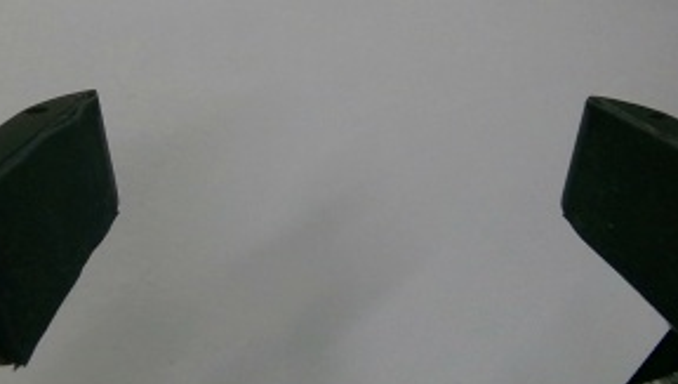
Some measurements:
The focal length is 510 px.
### I'm trying to figure out how much farther back pixel <615, 78> is than pixel <92, 5>. Any idea? Tell me briefly.
1.7 inches behind.

### I'm trying to figure out how much farther back pixel <170, 83> is than pixel <8, 295>. Any idea? Tell me briefly.
6.1 inches behind.

### I'm trying to figure out how much farther back pixel <163, 22> is than pixel <90, 371>. Any idea? Tell me briefly.
3.3 inches behind.

